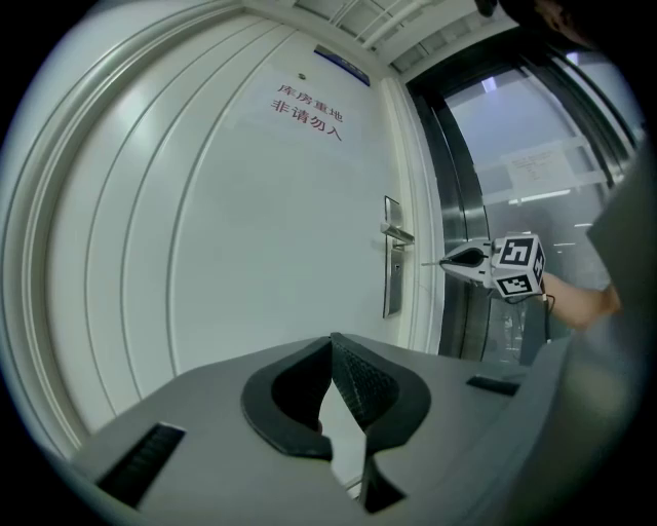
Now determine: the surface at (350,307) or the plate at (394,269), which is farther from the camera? the plate at (394,269)
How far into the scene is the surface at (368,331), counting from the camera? about 13.5 in
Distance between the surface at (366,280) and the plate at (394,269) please about 4.1 in
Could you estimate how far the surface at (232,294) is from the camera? about 7.9 in
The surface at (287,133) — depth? about 10.2 in
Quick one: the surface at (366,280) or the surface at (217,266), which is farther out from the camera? the surface at (366,280)
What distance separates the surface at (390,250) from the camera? about 15.7 in
